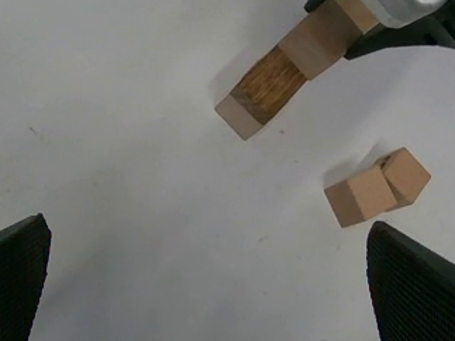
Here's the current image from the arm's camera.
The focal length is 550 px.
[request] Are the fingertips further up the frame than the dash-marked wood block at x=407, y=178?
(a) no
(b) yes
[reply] (a) no
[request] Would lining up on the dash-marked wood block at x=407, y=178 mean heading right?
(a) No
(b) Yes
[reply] (b) Yes
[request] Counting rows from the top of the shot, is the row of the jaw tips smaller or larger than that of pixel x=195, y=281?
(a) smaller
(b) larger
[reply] (a) smaller
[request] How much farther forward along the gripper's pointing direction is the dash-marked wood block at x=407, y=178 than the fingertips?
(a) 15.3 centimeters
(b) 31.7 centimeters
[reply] (a) 15.3 centimeters
